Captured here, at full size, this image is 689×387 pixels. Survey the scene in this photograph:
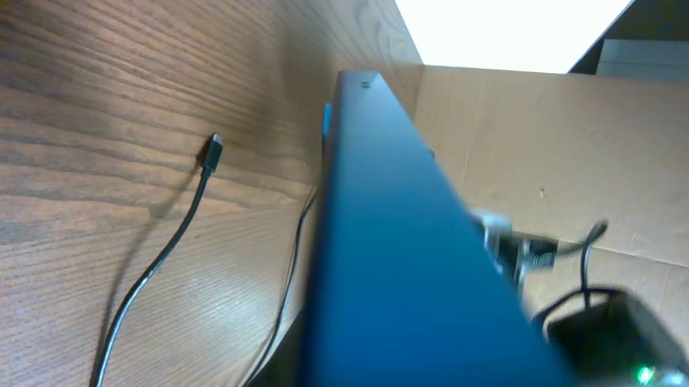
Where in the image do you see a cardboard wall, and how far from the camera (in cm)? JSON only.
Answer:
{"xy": [538, 140], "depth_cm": 88.0}

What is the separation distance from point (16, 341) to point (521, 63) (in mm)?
980

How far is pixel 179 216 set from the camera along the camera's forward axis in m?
0.252

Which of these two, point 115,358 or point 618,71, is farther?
point 618,71

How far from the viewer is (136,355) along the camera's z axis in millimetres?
241

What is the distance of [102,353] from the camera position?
215 millimetres

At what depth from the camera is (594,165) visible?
0.831m

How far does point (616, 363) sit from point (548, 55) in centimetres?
74.8

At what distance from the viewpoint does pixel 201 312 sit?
29.6 cm

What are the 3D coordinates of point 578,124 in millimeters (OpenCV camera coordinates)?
(561, -170, 841)

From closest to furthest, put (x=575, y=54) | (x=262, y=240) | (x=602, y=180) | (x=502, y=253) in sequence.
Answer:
(x=502, y=253) < (x=262, y=240) < (x=575, y=54) < (x=602, y=180)

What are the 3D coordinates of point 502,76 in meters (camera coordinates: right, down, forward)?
(0.406, -0.308, 0.912)

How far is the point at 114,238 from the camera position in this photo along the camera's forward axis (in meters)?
0.208

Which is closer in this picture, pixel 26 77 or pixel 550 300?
pixel 26 77

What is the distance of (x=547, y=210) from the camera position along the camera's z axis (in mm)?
880

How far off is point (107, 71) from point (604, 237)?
1002 mm

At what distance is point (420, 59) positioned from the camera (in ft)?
3.023

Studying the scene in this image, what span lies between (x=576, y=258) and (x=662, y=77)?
0.450 metres
